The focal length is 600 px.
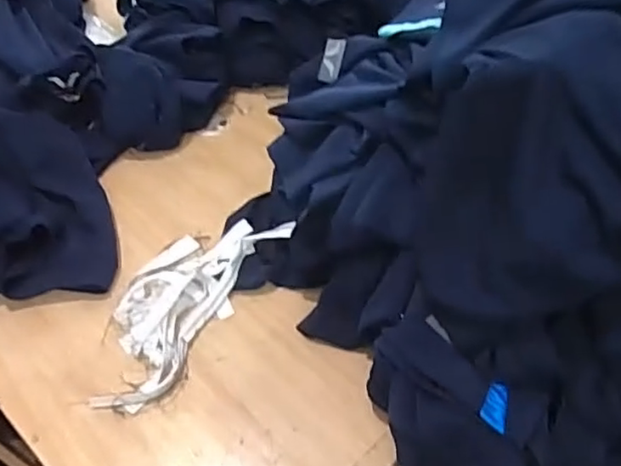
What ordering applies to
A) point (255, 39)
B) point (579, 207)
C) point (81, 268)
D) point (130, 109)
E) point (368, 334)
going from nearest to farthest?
point (579, 207) → point (368, 334) → point (81, 268) → point (130, 109) → point (255, 39)

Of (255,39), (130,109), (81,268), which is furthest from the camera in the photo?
(255,39)

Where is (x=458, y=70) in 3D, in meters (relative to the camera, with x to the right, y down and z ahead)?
(0.135, -0.149, 0.545)

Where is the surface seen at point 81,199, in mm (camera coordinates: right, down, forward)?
(-324, -48, 871)

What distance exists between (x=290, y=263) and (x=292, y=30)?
1.748ft

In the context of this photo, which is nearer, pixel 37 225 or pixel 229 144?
pixel 37 225

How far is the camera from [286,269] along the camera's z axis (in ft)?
2.545

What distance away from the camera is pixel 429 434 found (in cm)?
60.0

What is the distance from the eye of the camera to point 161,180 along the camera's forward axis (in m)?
0.966

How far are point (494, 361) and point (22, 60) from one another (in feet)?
3.015

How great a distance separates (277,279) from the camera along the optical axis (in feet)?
2.602

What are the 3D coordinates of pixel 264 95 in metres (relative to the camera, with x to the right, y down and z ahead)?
(-0.084, -0.254, 1.122)

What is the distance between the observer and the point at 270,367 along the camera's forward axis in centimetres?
72.3

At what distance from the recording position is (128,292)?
793 mm

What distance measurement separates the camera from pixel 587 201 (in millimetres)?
513

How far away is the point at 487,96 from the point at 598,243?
16.1cm

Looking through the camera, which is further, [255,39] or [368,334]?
[255,39]

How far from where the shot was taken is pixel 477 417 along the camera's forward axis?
57.0cm

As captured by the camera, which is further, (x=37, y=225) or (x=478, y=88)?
(x=37, y=225)

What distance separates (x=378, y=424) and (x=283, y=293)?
21.9 cm

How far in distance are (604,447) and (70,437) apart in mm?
555

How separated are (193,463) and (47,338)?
0.257 metres

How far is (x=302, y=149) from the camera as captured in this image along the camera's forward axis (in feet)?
2.693
